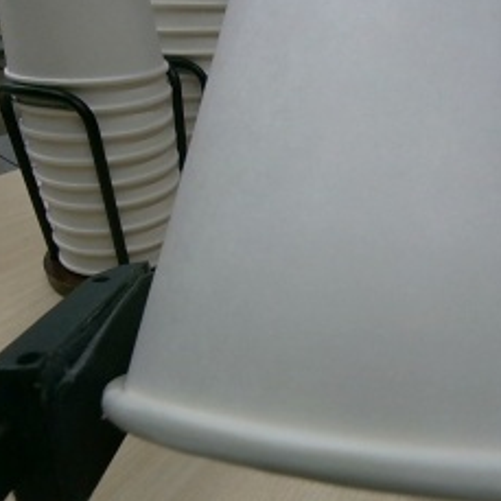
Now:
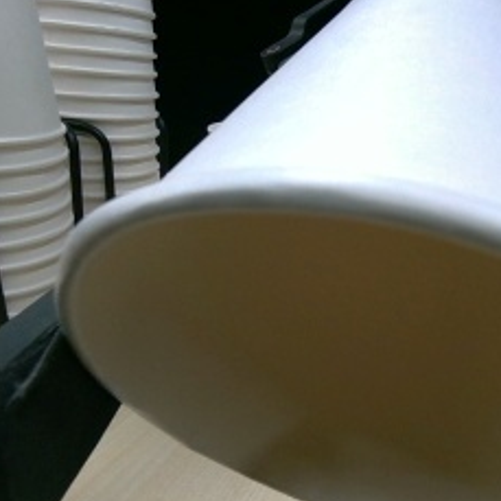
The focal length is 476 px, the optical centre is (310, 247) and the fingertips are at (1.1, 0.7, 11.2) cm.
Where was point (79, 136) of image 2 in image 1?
[181, 74]
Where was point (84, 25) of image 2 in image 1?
out of view
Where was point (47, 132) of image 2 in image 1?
[151, 69]
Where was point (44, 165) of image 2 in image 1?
[151, 102]
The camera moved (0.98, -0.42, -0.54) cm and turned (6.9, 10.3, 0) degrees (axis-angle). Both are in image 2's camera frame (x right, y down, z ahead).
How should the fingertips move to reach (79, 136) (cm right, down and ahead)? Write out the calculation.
Match in image 1: (181, 74)
Lens distortion: small, but the parallax is too slight for a reliable depth
Depth ~ 28.8 cm
Right of the camera = (x - centre x) * depth / focal length = (79 - 310) * 28.8 / 476 = -14.0 cm
Down from the camera = (y - centre y) * depth / focal length = (136 - 247) * 28.8 / 476 = -6.7 cm
Offset = (right, down, depth) - fingertips = (-14.0, -6.7, 28.8) - (1.1, 0.7, 11.2) = (-15.1, -7.4, 17.6) cm
If I closed now, would that point be between the fingertips? no
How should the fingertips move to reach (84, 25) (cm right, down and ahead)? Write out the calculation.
Match in image 1: out of view, so can't triangulate
Depth ~ 26.5 cm
Right of the camera ~ -12.7 cm
Down from the camera ~ -12.5 cm
Offset = (right, down, depth) - fingertips = (-12.7, -12.5, 26.5) - (1.1, 0.7, 11.2) = (-13.8, -13.2, 15.3) cm
If I closed now, would that point be between the fingertips? no
